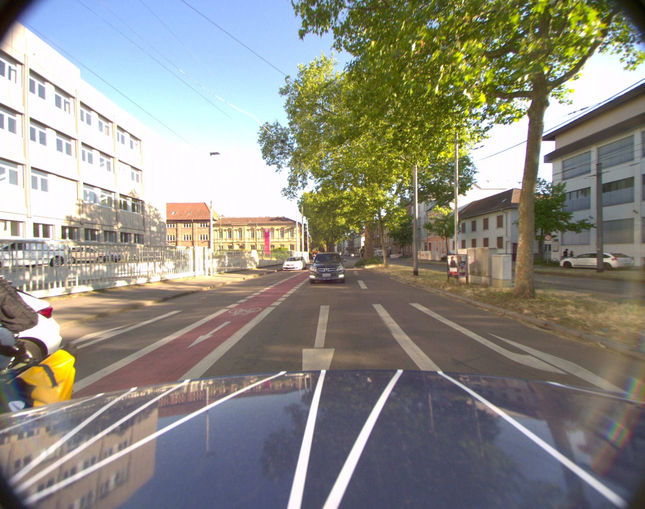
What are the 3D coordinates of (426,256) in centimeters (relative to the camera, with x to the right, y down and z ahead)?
(2074, -11, 4559)

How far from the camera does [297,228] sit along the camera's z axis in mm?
52106

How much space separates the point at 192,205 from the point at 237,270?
59.7 meters

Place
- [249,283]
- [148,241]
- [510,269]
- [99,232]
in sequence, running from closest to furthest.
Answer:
[510,269], [249,283], [99,232], [148,241]

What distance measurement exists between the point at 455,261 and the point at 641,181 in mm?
26349

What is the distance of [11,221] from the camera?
19903 mm

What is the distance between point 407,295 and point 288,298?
15.0 ft

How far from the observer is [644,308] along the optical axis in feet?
20.2

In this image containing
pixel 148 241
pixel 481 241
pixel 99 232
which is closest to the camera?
pixel 99 232

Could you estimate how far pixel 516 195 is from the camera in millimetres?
36133

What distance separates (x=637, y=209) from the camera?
65.5 ft

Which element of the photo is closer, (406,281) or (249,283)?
(406,281)

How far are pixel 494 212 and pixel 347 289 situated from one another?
3606cm

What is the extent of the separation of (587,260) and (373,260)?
18002mm

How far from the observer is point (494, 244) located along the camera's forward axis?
35.9 metres

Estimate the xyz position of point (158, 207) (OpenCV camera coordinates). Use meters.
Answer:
(-27.97, -8.45, 38.33)

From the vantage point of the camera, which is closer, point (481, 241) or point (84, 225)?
point (84, 225)

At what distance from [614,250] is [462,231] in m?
22.4

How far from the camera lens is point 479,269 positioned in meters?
8.79

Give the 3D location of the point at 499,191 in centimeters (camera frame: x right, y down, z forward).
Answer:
(3706, -1383, 4781)

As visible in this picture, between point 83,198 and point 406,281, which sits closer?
point 406,281

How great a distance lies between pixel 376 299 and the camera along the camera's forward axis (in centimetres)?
802

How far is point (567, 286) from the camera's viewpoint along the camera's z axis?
10971 mm
